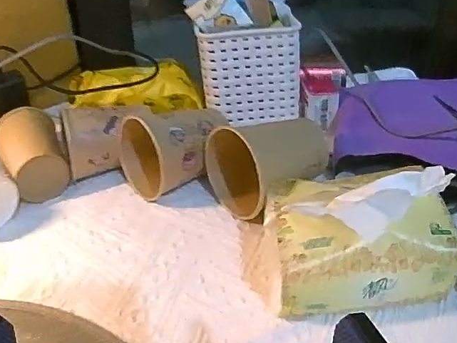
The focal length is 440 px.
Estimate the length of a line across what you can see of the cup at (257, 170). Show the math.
True span: about 9.9 cm
Opposite edges: (208, 176), (326, 163)
Span in the image = sqrt((326 - 208)^2 + (176 - 163)^2) = 119 px
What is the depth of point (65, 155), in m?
0.390
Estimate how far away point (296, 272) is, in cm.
23.6
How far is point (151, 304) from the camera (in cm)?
28.6
